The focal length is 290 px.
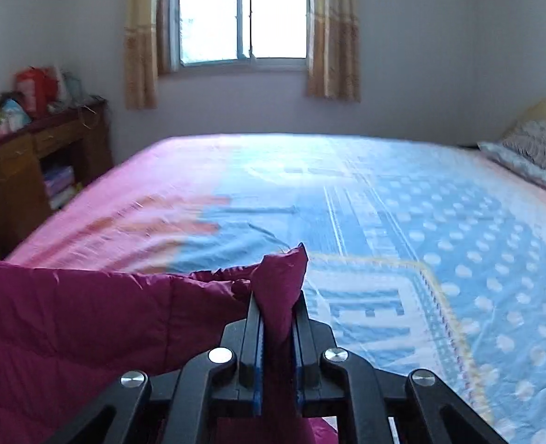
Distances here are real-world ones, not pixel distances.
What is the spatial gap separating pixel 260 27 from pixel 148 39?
0.781m

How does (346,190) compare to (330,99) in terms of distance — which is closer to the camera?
(346,190)

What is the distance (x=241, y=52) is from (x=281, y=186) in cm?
151.4

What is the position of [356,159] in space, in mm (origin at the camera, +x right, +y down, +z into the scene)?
(262, -196, 859)

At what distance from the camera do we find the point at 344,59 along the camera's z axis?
5.150ft

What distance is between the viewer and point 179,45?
1.699 meters

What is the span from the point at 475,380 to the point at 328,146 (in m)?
0.881

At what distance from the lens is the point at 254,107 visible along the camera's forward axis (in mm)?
1796

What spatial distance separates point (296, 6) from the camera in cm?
154.0

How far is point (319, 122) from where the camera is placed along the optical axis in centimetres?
181.3

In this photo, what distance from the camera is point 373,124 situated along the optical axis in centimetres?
178.5

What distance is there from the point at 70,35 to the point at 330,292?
8.216 feet

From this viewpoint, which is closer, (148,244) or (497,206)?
(148,244)

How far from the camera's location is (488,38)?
3.641ft

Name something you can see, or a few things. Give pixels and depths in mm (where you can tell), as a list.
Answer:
- bed (480, 253): 429 mm
- curtained window (243, 5)

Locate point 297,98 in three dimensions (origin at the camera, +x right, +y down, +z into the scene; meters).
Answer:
(0.160, -0.802, 1.752)

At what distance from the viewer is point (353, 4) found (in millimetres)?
1380
